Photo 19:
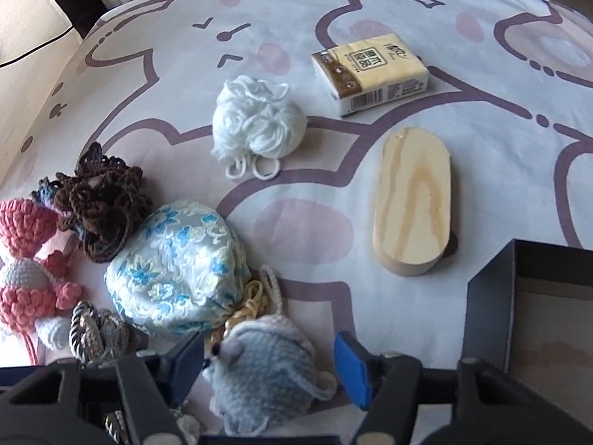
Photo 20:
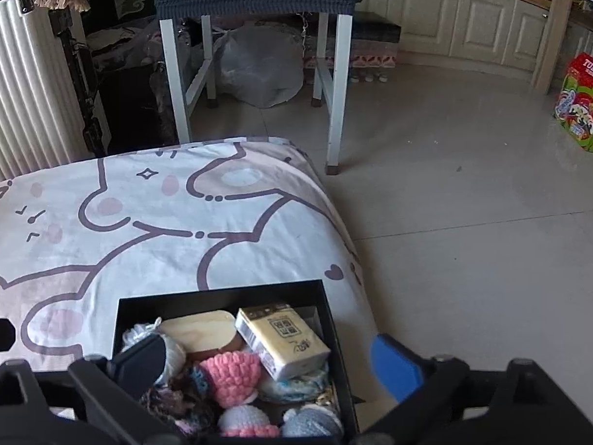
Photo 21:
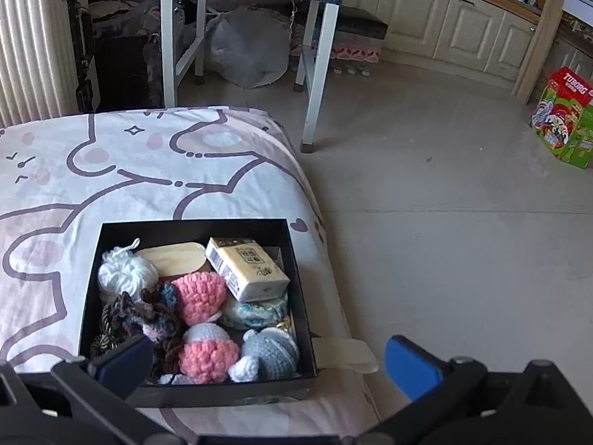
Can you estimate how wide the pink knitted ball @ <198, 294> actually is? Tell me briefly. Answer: 4.5 centimetres, roughly.
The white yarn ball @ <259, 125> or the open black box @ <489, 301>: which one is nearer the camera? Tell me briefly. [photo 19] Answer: the open black box
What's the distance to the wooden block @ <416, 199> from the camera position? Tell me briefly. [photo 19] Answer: Close to 19.6 centimetres.
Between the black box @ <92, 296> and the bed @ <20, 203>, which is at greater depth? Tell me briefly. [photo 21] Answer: It would be the bed.
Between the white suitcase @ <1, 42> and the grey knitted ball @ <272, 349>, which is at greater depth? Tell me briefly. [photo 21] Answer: The white suitcase is farther.
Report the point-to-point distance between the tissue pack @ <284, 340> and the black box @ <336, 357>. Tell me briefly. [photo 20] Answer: My estimate is 4.8 centimetres.
